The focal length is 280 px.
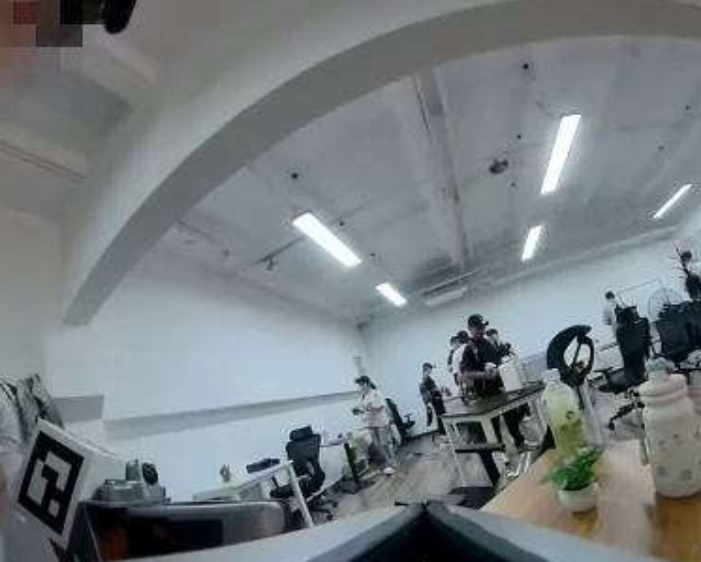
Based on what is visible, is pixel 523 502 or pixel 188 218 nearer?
pixel 523 502

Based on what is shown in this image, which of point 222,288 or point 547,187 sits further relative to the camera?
point 222,288

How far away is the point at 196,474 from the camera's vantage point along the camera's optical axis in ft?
7.357

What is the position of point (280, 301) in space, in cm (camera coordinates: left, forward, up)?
(112.2, 471.6, -30.6)

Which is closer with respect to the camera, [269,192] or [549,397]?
[549,397]

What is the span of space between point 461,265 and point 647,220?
4.441m

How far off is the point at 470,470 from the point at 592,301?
4.533 m

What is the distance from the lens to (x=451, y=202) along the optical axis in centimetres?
408.9

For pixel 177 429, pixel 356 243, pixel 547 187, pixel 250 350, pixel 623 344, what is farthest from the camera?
pixel 356 243

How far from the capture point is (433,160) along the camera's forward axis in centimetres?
333.3

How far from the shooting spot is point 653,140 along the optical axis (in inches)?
116.91

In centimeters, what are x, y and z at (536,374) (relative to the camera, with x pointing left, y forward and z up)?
(-155.0, 193.8, -73.3)

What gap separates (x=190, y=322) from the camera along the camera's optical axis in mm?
3139

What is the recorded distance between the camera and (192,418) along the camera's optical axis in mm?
2575

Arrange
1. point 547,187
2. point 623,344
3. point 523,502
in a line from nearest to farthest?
point 523,502 → point 623,344 → point 547,187

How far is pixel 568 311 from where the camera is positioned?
15.085 feet

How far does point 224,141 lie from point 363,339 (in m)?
5.660

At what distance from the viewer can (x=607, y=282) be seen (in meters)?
4.358

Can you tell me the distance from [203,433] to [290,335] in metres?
2.134

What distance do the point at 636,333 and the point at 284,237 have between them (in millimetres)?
4130

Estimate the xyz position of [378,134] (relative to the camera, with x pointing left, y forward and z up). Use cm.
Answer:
(-22.7, 292.1, 150.7)

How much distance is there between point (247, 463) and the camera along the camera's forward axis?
2.747 metres

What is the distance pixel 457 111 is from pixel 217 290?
11.414 feet
